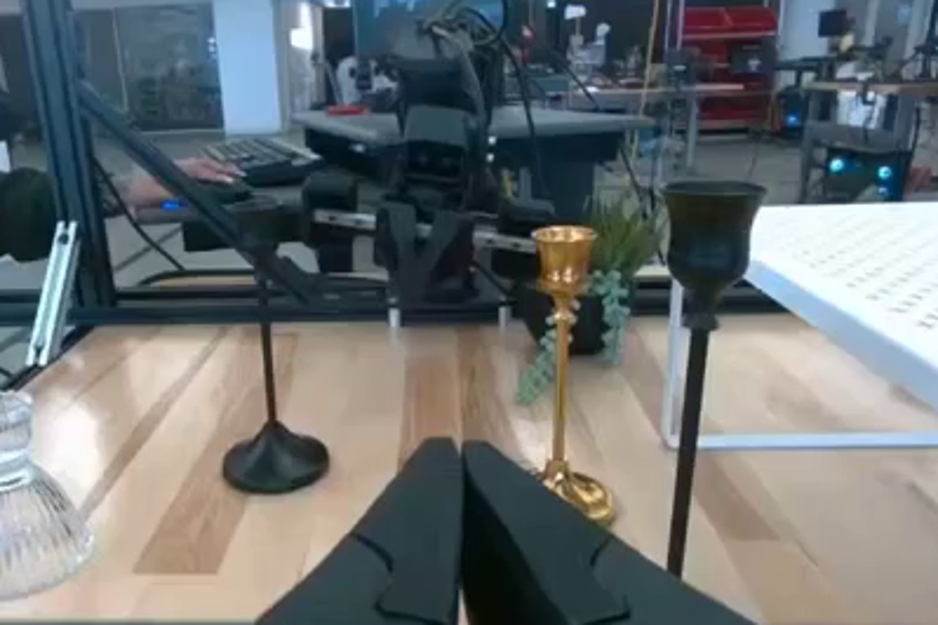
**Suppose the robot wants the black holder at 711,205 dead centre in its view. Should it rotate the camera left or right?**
right

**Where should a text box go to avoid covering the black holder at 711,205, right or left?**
left

